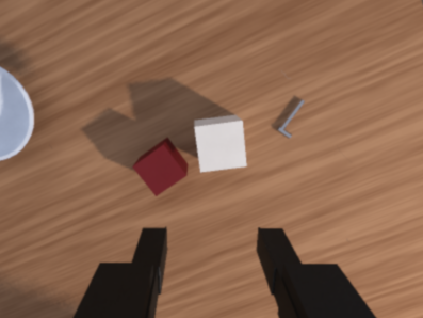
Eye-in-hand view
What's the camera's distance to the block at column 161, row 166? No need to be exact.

About 223 millimeters.

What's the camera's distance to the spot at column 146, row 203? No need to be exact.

About 266 millimeters.

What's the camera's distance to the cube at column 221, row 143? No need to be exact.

About 215 millimeters.

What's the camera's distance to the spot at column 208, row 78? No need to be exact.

About 237 millimeters.

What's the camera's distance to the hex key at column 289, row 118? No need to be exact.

About 247 millimeters.

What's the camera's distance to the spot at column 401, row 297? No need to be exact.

About 314 millimeters.

